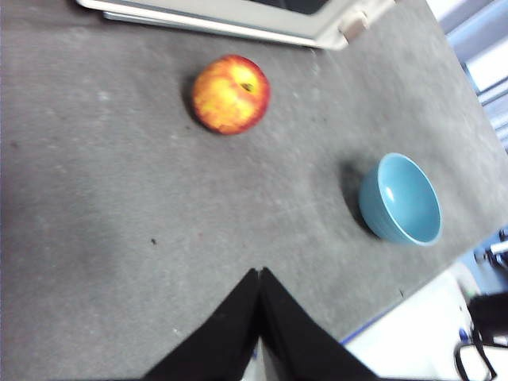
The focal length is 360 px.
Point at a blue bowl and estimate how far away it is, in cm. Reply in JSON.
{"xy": [399, 204], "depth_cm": 50.6}
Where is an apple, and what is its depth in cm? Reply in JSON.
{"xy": [232, 87], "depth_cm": 33.0}
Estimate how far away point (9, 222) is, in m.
0.247
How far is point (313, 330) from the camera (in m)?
0.083
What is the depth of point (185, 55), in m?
0.397
